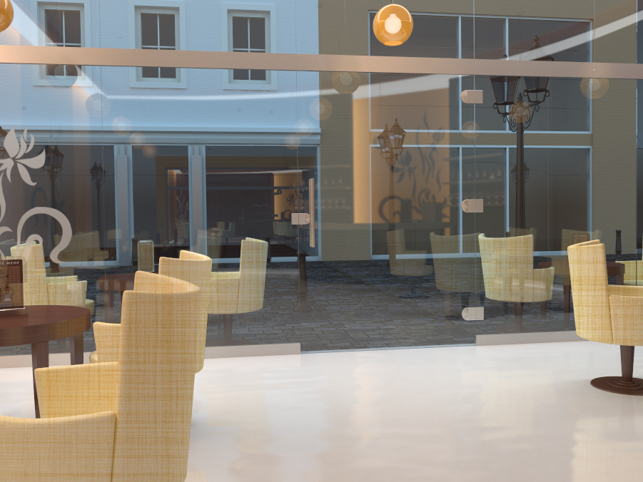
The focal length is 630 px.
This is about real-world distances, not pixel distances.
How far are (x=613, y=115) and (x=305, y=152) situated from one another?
299cm

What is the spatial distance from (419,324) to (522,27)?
9.55ft

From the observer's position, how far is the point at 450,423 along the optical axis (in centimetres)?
370

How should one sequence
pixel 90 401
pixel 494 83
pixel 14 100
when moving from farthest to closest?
1. pixel 494 83
2. pixel 14 100
3. pixel 90 401

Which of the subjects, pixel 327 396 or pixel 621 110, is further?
pixel 621 110

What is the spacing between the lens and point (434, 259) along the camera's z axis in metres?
5.78

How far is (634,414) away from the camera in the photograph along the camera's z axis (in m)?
3.80

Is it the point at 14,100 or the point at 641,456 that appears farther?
the point at 14,100

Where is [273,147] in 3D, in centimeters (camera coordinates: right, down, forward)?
(-42, -82, 552)

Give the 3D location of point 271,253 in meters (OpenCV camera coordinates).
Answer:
(-0.44, 0.11, 5.55)

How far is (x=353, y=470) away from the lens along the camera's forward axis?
3.04 meters

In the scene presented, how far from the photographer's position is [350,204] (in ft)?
18.5

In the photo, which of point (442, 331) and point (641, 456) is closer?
point (641, 456)

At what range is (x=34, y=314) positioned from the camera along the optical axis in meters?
3.61

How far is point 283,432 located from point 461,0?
418 centimetres

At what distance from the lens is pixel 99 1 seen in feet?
17.3

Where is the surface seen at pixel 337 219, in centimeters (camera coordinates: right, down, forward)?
(15, -19, 563)

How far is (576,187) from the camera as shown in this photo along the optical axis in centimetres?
596

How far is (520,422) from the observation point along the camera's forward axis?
12.1 ft

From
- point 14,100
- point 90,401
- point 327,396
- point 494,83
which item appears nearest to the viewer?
point 90,401

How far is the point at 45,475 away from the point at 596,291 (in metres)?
3.58

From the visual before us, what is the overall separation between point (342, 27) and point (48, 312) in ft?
11.3

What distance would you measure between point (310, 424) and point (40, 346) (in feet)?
5.05
